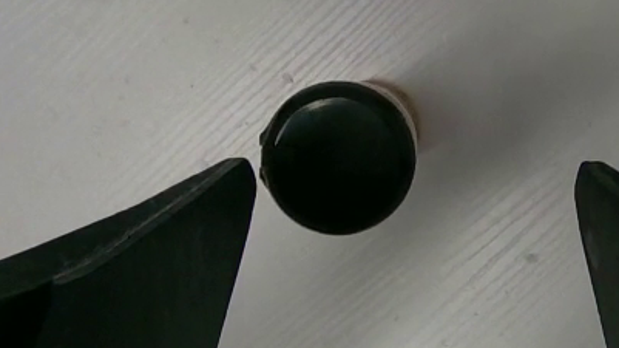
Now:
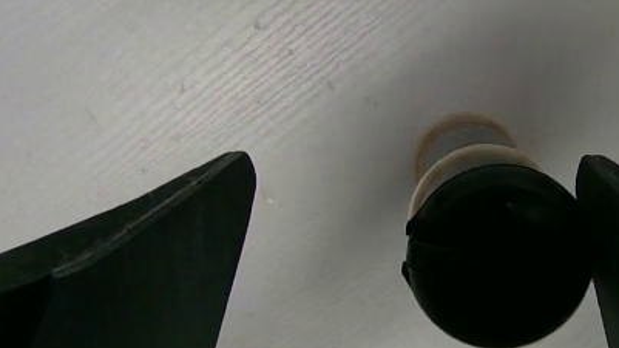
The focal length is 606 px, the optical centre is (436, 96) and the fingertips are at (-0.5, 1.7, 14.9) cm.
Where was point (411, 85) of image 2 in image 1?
[322, 61]
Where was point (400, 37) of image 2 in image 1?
[309, 19]
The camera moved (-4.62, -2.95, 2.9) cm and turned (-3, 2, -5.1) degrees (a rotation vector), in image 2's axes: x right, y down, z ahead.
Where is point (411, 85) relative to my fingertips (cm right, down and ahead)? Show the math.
Match in image 1: (322, 61)
Lens distortion: small
Without the rotation = (322, 61) rotated by (3, -2, 5.1) degrees = (304, 18)
Shift in x = 304 - 411 = -107 px
Pixels from centre = 304 - 436 = -132 px
Depth = (focal length * move right - pixels from centre * move ahead) / shift = (606 * (-4.62) - (-132) * 2.9) / (-107) = (-2799.72 - (-382.8)) / (-107) = -2416.92 / (-107) = 22.6 cm
Right of the camera = (x - centre x) * depth / focal length = (411 - 436) * 22.6 / 606 = -0.9 cm
Down from the camera = (y - centre y) * depth / focal length = (85 - 96) * 22.6 / 606 = -0.4 cm
Offset = (right, down, depth) - fingertips = (-0.9, -0.4, 22.6) - (-0.5, 1.7, 14.9) = (-0.4, -2.1, 7.7) cm
Between the fingers? no
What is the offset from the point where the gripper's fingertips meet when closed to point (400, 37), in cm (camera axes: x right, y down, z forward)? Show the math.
Match in image 1: (309, 19)
Lens distortion: small
Without the rotation = (309, 19) rotated by (3, -2, 5.1) degrees = (294, -26)
Shift in x = 294 - 400 = -106 px
Pixels from centre = 294 - 436 = -142 px
Depth = (focal length * move right - pixels from centre * move ahead) / shift = (606 * (-4.62) - (-142) * 2.9) / (-106) = (-2799.72 - (-411.8)) / (-106) = -2387.92 / (-106) = 22.5 cm
Right of the camera = (x - centre x) * depth / focal length = (400 - 436) * 22.5 / 606 = -1.3 cm
Down from the camera = (y - centre y) * depth / focal length = (37 - 96) * 22.5 / 606 = -2.2 cm
Offset = (right, down, depth) - fingertips = (-1.3, -2.2, 22.5) - (-0.5, 1.7, 14.9) = (-0.8, -3.9, 7.6) cm
Between the fingers? no
